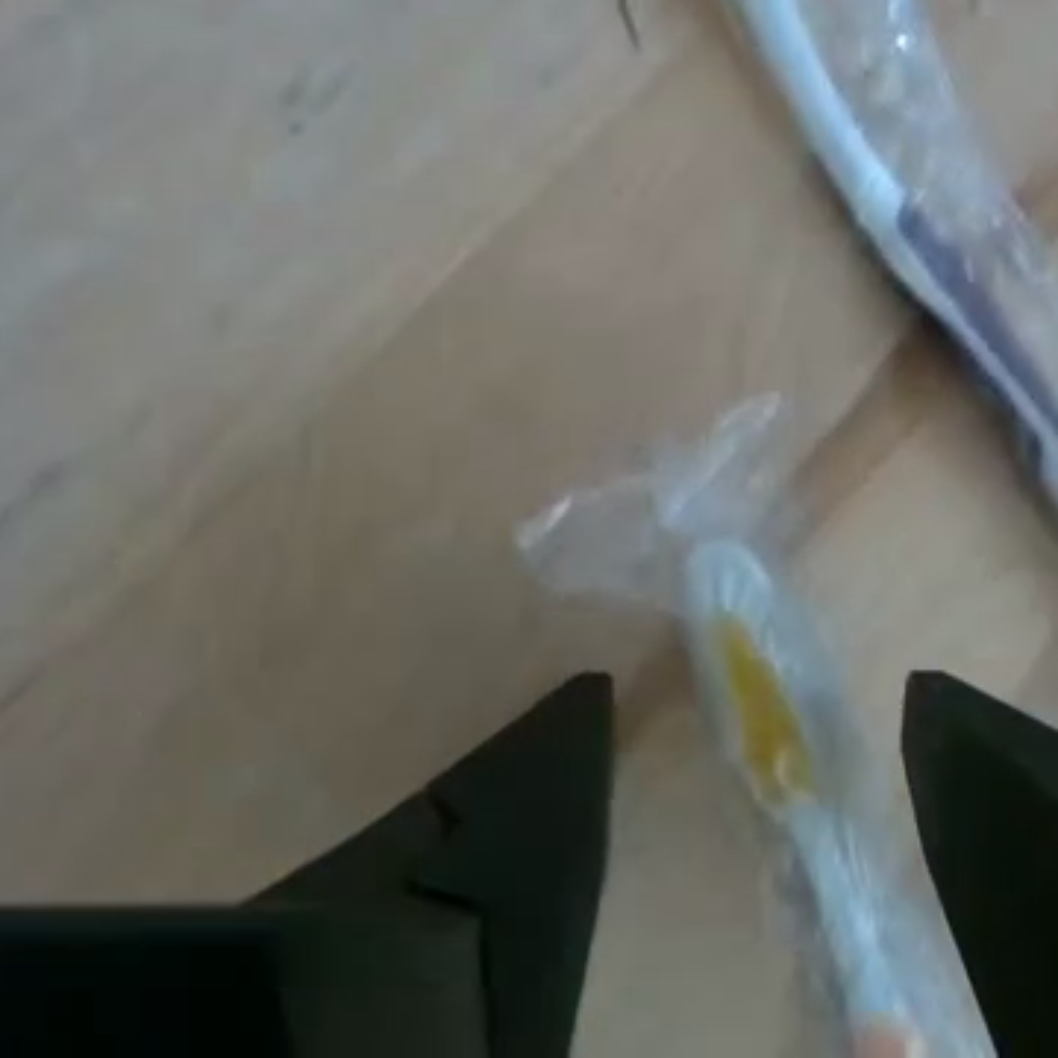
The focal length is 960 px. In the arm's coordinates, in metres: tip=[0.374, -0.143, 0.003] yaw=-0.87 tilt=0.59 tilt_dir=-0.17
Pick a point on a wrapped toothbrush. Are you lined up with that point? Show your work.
Wrapped toothbrush: pixel (780, 733)
Spot straight below the gripper: (733, 699)
Offset right in the picture ~ 0.007 m
Offset up in the picture ~ -0.004 m
Picture right, in the arm's axes = (cos(yaw), sin(yaw)) = (cos(-0.87), sin(-0.87)) = (0.645, -0.764)
Picture up, in the arm's axes = (-sin(yaw), cos(yaw)) = (0.764, 0.645)
Move = offset right * picture right + offset up * picture up = 0.007 * (0.645, -0.764) + (-0.004) * (0.764, 0.645) = (0.001, -0.008) m
Target = tip + move = (0.374, -0.143) + (0.001, -0.008) = (0.375, -0.151) m
Length of the move = sqrt(0.001**2 + (-0.008)**2) = 0.008 m
Lined up (within 0.02 m)? 0.008 < 0.02, so yes
